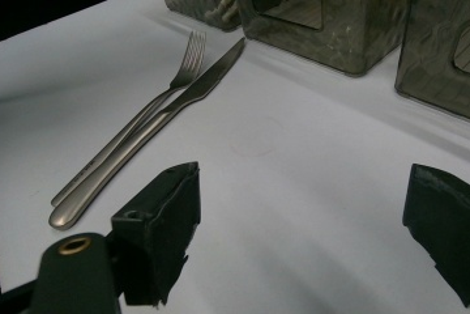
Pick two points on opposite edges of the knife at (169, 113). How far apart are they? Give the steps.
Physical span ≈ 22.5 cm
Endpoints: (53, 227), (245, 40)
Span in pixels = √((245 - 53)² + (227 - 40)²) = 268 px
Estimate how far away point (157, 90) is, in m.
0.26
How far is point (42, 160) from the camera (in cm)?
22.6
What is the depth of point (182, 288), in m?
0.14
